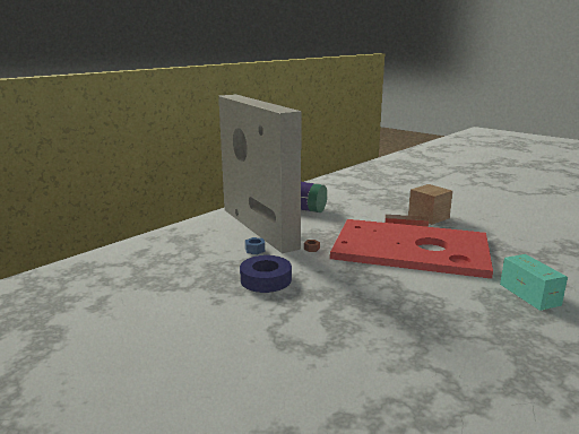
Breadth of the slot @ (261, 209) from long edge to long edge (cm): 1.9
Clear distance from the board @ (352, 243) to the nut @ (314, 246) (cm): 2.0
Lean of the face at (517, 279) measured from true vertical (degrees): 0
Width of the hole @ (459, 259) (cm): 2.7
